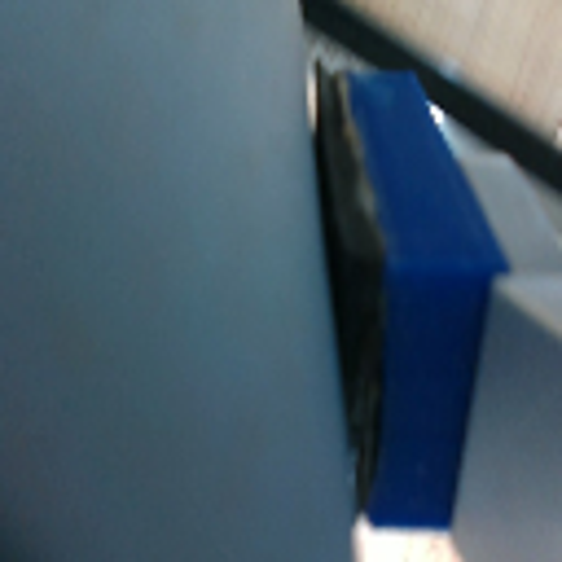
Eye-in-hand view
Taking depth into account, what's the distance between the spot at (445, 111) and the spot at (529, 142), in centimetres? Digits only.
15.9

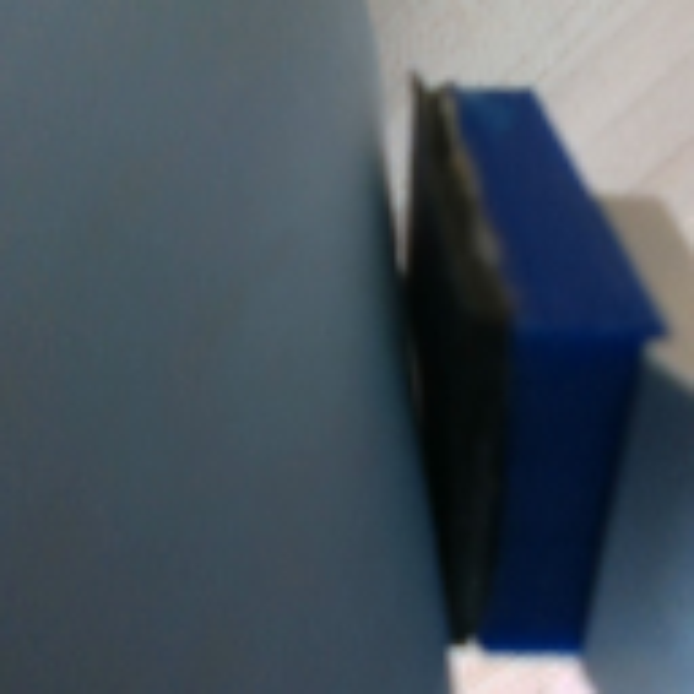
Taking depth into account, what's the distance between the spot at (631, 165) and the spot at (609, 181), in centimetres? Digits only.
0.4

